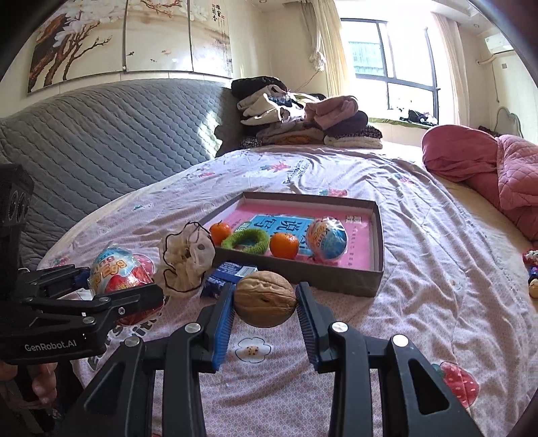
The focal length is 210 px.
If the two objects were slid sideways until they lined up along the camera's line of sight, which would be blocked from view, the walnut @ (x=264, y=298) or the colourful ball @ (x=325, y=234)?
The colourful ball
With two side-by-side cameras at this spot, which would have the bigger pixel offset between views: the walnut or the colourful ball?
The walnut
